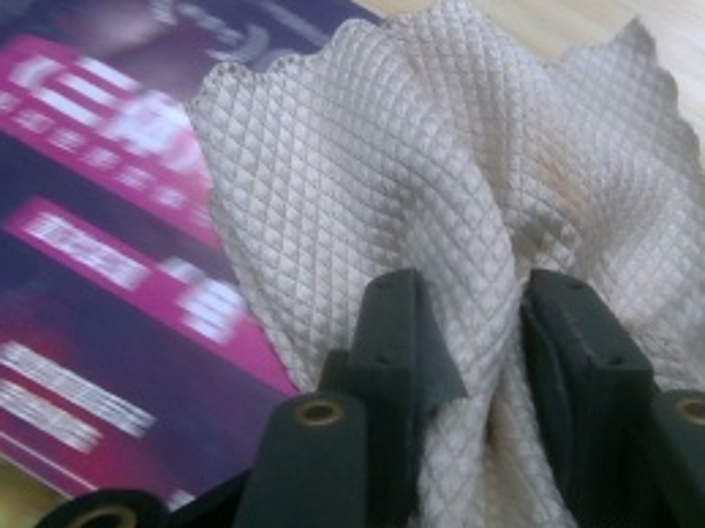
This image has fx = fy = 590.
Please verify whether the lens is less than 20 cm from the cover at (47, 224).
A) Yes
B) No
A
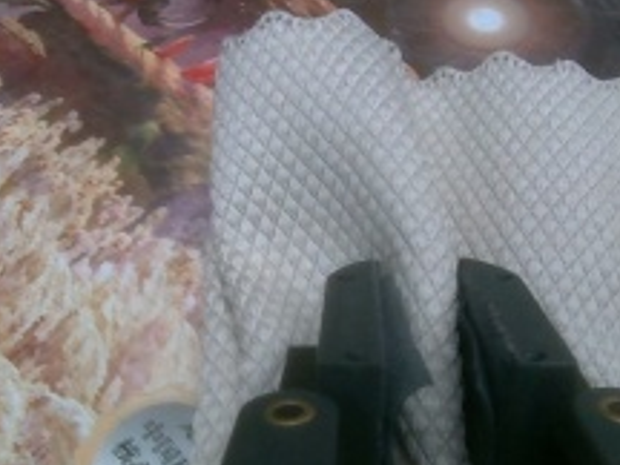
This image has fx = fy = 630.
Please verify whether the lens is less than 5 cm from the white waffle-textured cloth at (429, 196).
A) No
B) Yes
A
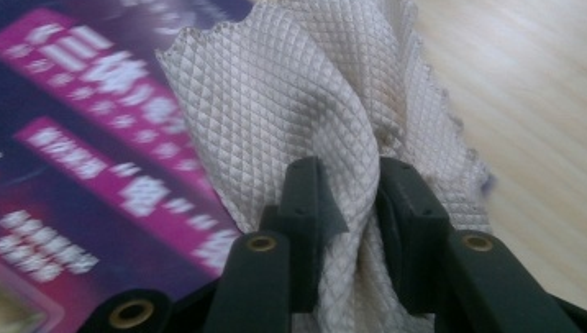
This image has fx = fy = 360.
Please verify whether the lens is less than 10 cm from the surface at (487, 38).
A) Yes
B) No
B
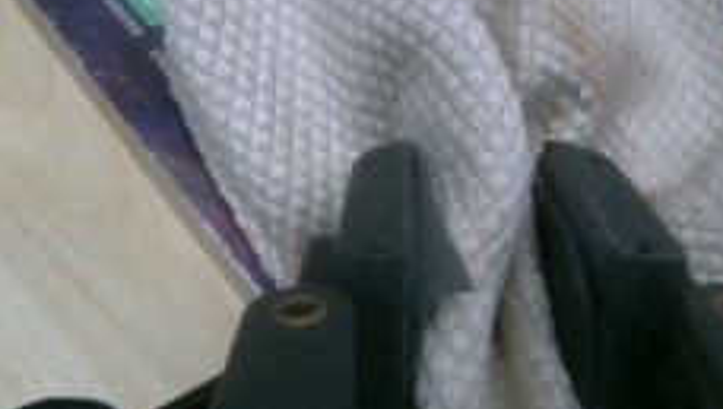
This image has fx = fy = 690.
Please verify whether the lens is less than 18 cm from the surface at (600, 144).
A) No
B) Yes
B
